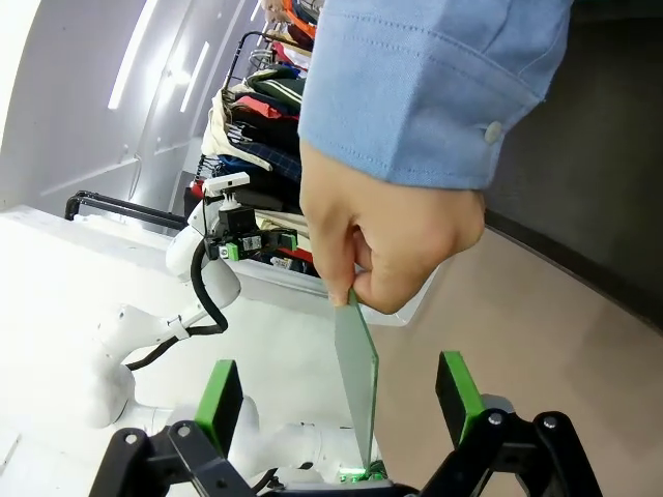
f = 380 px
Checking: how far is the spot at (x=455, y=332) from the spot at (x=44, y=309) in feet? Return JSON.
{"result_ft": 7.1}
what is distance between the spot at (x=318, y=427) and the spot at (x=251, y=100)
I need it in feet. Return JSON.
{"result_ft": 4.5}
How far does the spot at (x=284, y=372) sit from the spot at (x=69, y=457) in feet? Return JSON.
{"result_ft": 6.5}
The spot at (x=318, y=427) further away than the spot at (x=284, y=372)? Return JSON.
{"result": false}
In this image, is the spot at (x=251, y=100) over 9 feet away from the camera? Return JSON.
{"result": false}
